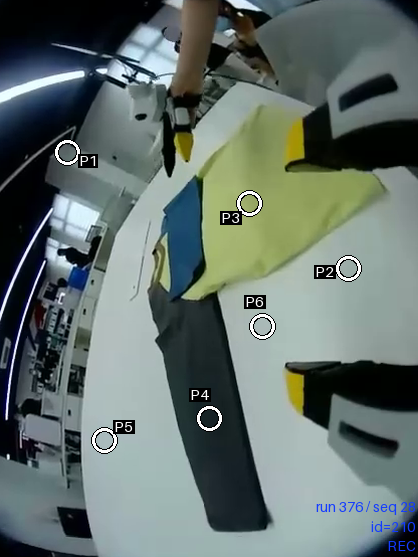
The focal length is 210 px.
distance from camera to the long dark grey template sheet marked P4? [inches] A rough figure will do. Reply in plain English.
Looking through the camera, the long dark grey template sheet marked P4 is about 8 inches away.
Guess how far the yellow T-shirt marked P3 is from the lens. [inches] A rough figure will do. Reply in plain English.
The distance between the camera and the yellow T-shirt marked P3 comes out to 11 inches.
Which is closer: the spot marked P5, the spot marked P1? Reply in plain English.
In the depth comparison of the spot marked P5 and the spot marked P1, the closer one is the spot marked P5.
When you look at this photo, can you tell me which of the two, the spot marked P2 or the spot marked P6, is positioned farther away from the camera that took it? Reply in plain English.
Of the spot marked P2 and the spot marked P6, the one sitting further away is the spot marked P6.
